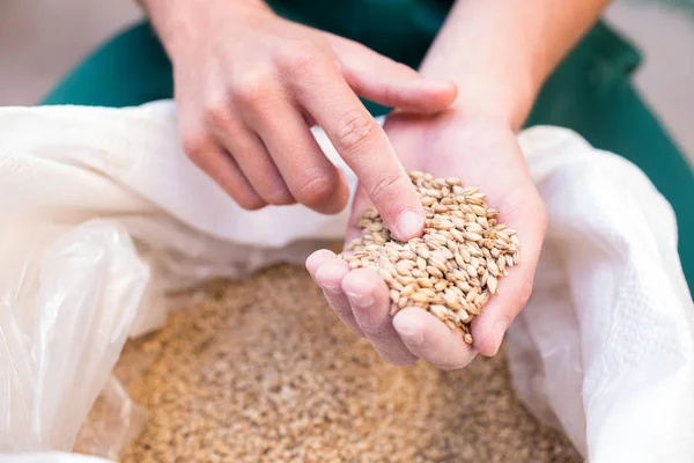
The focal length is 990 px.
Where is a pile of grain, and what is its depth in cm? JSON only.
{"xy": [440, 252], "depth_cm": 43.9}
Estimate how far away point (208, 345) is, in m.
0.59
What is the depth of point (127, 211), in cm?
56.2
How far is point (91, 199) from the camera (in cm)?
53.6
